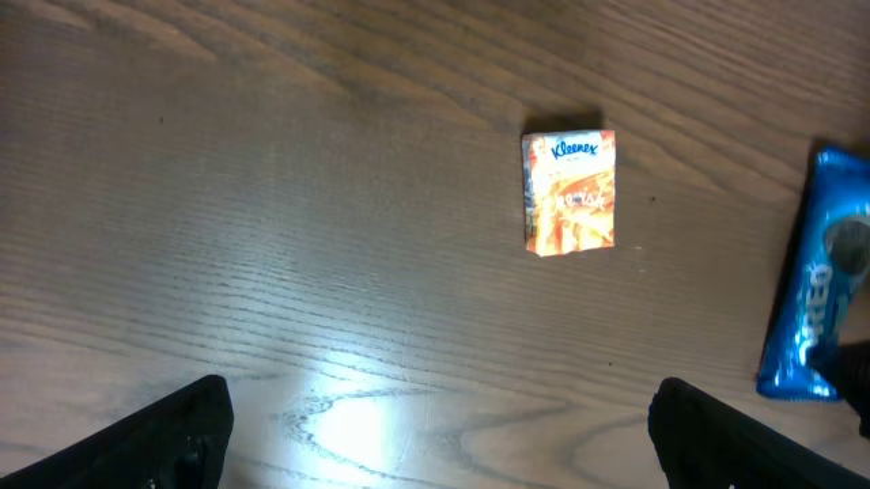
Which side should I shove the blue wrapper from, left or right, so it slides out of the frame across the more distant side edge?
Right

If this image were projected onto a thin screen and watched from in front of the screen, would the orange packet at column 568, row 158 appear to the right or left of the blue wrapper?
Left

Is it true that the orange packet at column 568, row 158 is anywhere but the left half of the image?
Yes

